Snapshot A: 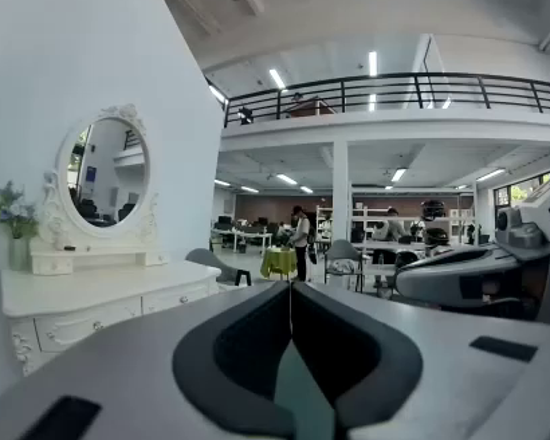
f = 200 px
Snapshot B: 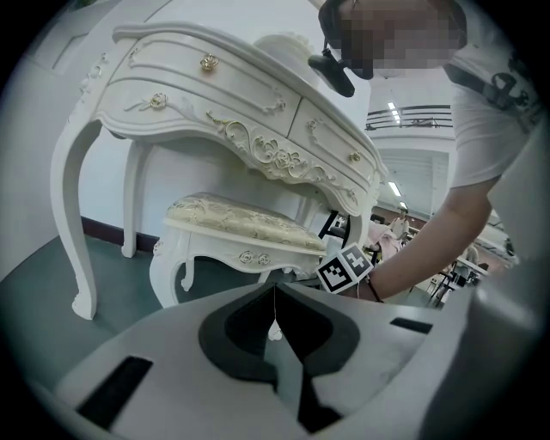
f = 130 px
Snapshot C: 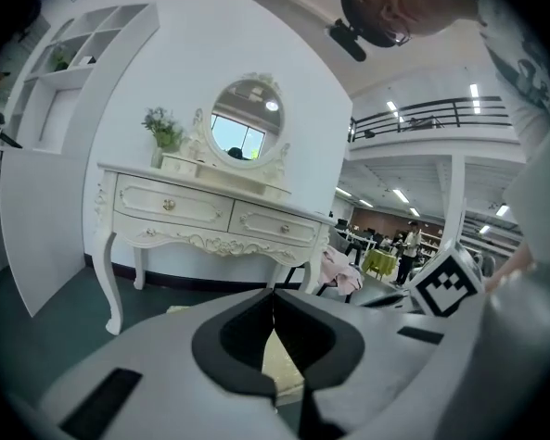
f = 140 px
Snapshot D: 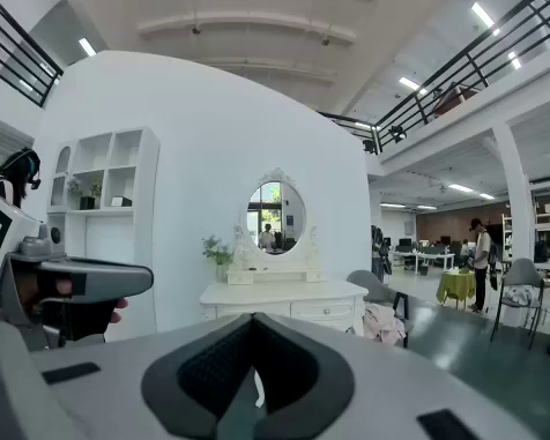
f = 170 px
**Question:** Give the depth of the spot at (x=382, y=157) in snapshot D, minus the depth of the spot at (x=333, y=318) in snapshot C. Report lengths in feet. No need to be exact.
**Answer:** 10 ft

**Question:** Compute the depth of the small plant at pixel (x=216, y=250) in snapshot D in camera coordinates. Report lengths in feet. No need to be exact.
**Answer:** 4 ft

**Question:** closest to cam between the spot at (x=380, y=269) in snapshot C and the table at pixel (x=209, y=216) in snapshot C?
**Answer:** the table at pixel (x=209, y=216) in snapshot C

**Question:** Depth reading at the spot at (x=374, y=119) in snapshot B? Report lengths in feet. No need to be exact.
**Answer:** 8 ft

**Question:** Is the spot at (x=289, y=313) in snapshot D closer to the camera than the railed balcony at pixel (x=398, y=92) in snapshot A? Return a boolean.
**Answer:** true

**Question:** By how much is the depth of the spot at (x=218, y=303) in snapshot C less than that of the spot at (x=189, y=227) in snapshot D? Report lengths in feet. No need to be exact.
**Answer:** 4 ft

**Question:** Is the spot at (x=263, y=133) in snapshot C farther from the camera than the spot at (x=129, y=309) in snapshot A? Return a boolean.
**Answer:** true

